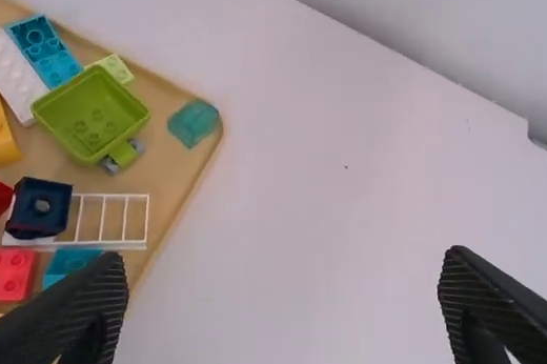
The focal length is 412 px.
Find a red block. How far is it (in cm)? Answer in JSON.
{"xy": [3, 275], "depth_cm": 27.0}
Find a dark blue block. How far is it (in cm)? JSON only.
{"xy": [38, 207], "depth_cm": 27.1}
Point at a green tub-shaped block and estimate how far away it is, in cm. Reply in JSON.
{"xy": [90, 115], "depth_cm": 33.6}
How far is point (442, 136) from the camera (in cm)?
45.9
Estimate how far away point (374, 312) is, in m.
0.34
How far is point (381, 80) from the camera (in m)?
0.48
